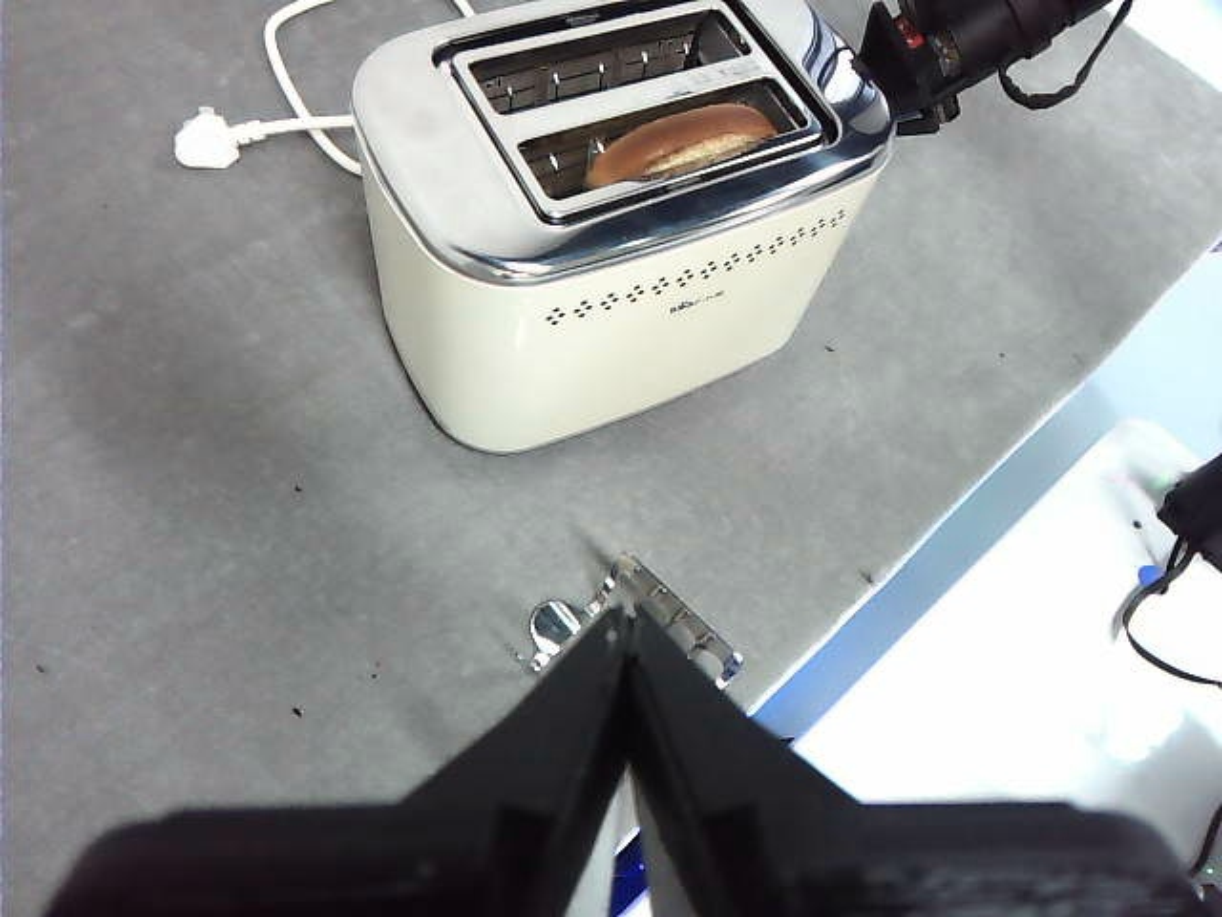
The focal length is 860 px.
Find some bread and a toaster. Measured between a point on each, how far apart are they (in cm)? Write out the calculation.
Bread: at (684, 142), depth ≈ 39.2 cm
Toaster: at (554, 304), depth ≈ 37.3 cm
Difference in the image plane ≈ 9.5 cm
Depth difference = 39.2 - 37.3 = 1.9 cm
Distance = sqrt(difference in the image plane^2 + depth difference^2) = sqrt(9.5^2 + 1.9^2) = 9.7 cm
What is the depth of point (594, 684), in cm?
10.3
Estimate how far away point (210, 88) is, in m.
0.601
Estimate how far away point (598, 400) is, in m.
0.473
